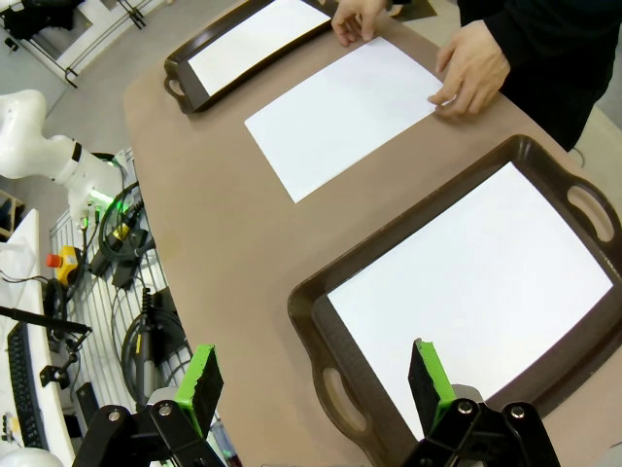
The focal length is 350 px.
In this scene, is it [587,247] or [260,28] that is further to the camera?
[260,28]

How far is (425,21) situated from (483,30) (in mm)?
1753

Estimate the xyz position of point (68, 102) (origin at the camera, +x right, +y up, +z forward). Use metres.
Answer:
(-2.860, 1.651, 3.172)

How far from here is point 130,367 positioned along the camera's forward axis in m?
0.667

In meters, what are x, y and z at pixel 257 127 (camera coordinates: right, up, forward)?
(-0.096, 0.200, 0.581)

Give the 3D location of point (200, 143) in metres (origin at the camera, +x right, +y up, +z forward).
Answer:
(-0.210, 0.188, 0.619)

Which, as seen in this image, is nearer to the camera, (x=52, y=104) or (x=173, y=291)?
(x=173, y=291)

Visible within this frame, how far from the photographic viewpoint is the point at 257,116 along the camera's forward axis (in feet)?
1.944

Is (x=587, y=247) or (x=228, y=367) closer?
(x=587, y=247)

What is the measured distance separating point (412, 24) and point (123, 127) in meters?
2.213

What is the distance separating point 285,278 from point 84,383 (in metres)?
0.679

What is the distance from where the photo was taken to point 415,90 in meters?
0.502

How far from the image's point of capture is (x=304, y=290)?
16.67 inches

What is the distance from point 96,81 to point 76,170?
3.313m

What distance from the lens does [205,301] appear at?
0.498 metres

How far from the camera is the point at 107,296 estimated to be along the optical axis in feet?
2.508

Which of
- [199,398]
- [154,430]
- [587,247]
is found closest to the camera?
[154,430]

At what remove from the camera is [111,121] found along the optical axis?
8.288ft

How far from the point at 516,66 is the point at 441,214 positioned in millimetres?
237

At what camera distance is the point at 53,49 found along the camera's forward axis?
2978 millimetres

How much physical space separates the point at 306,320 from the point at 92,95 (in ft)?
12.299

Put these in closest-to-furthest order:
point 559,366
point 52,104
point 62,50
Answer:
point 559,366 < point 62,50 < point 52,104

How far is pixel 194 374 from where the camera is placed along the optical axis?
0.367 feet
